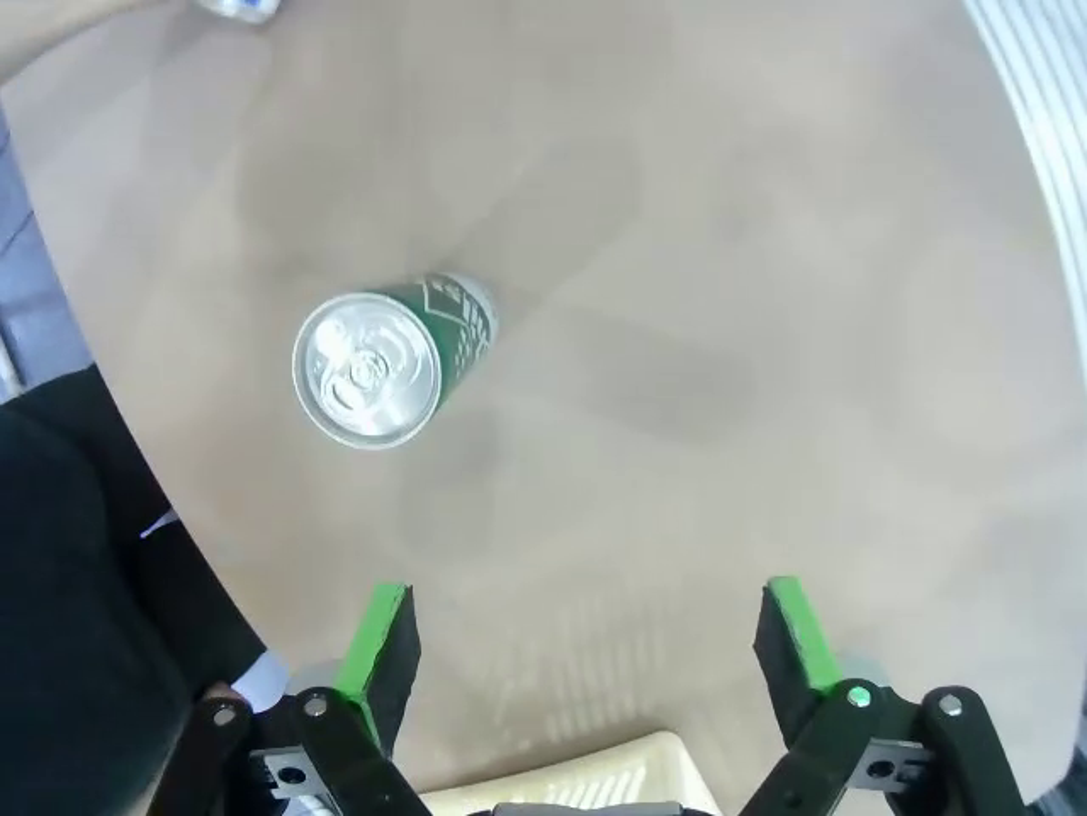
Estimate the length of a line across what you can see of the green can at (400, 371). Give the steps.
Real size ≈ 4.8 cm
Endpoints: (381, 288), (414, 432)
Size in pixels = sqrt((414 - 381)^2 + (432 - 288)^2) = 148 px
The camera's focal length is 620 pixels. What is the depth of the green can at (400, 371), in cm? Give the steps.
Depth = focal length * real size / size in pixels = 620 * 4.8 / 148 = 20.1 cm
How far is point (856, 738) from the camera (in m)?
0.077
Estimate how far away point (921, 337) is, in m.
0.300
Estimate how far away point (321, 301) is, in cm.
31.8
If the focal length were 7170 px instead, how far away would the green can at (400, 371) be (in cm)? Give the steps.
Depth = focal length * real size / size in pixels = 7170 * 4.8 / 148 = 232.5 cm
